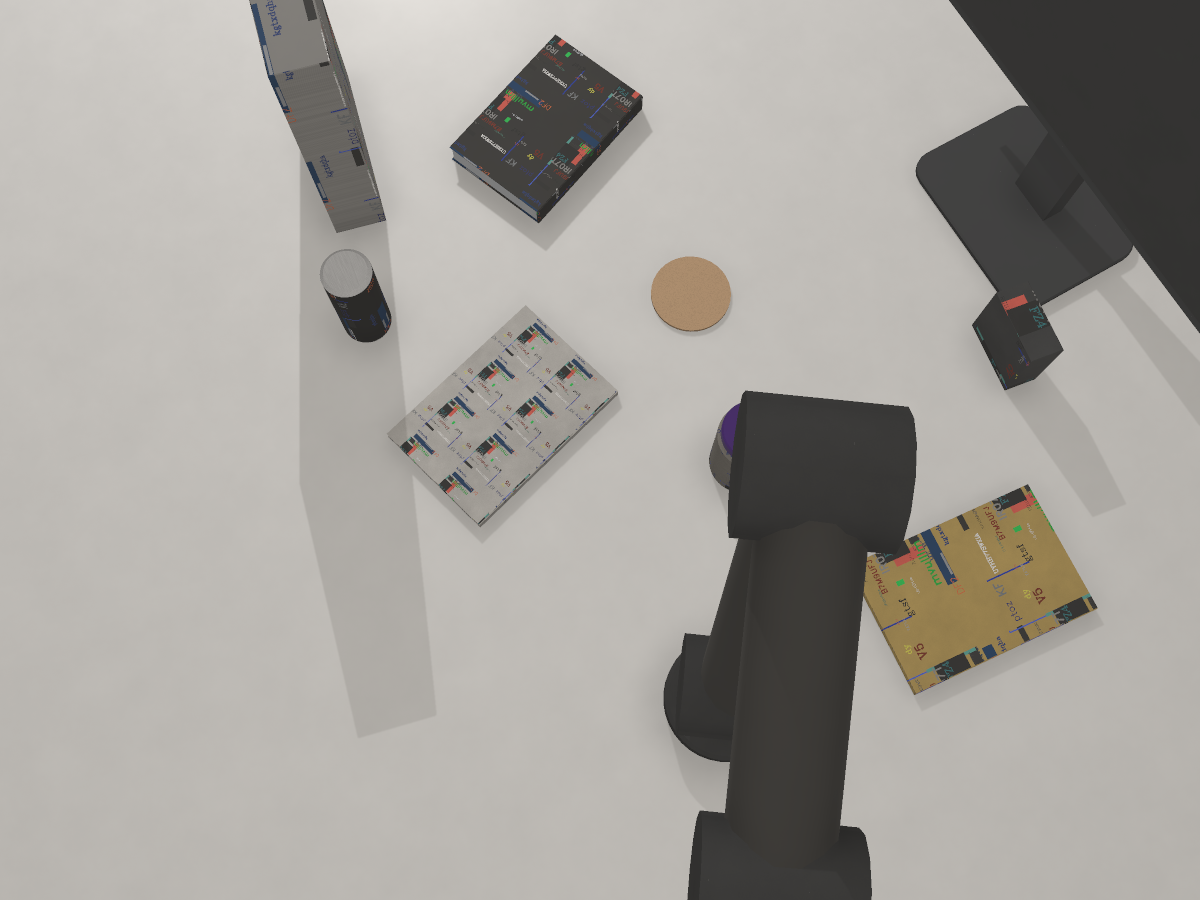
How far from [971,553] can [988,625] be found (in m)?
0.076

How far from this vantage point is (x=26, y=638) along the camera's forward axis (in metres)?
1.302

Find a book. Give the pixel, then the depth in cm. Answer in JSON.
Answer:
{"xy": [546, 128], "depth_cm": 144.0}

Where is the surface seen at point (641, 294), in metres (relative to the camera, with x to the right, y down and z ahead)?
(0.046, -0.174, 1.412)

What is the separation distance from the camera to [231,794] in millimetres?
1259

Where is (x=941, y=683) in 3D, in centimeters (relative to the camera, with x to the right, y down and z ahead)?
(34.9, 23.9, 129.2)

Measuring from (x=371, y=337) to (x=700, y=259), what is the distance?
376 mm

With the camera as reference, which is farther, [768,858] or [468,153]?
[468,153]

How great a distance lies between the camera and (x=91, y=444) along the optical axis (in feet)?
4.465

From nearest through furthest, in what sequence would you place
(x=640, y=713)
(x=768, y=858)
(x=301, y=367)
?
(x=768, y=858), (x=640, y=713), (x=301, y=367)

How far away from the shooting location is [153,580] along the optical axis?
1319mm

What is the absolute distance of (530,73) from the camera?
1.460 m

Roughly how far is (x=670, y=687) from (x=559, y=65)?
721 millimetres

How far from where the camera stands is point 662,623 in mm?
1309

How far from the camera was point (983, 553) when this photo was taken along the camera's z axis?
132.1 cm

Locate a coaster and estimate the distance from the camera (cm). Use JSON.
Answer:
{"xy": [690, 294], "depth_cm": 140.8}

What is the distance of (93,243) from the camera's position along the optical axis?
1427 millimetres

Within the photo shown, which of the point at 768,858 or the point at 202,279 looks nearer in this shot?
the point at 768,858

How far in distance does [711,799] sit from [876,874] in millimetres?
175
